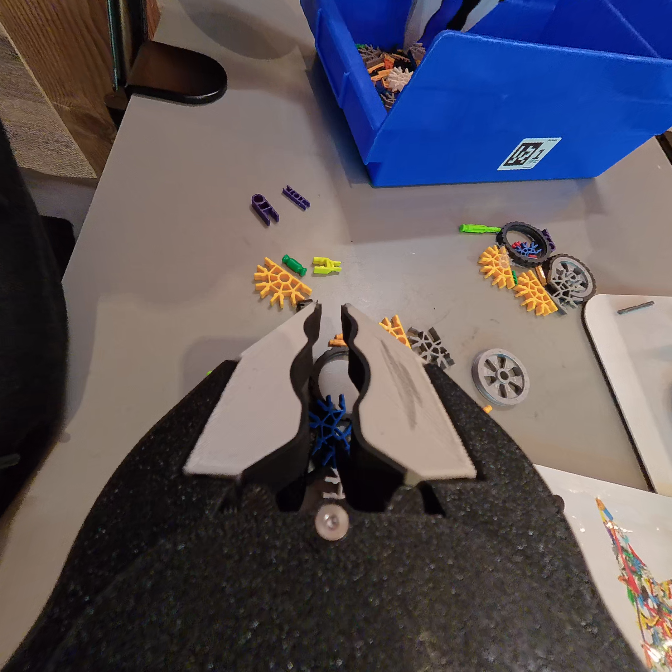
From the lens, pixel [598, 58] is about 6.8 in away.
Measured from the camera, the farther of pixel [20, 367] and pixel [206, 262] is pixel [206, 262].
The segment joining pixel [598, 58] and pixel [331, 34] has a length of 6.9 in.
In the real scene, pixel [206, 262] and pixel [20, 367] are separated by 4.0 in, point to point.
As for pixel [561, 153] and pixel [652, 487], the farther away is pixel [561, 153].
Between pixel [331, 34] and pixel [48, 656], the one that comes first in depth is pixel [48, 656].
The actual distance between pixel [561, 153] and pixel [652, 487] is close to 10.5 in.
